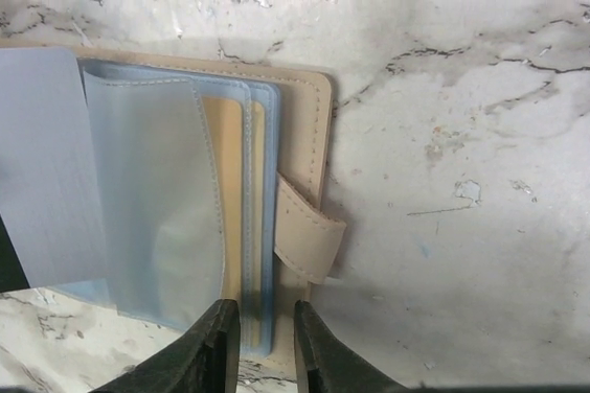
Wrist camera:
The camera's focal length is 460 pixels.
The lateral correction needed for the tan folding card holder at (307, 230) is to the right.
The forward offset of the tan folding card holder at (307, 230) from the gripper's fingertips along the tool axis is 1cm.
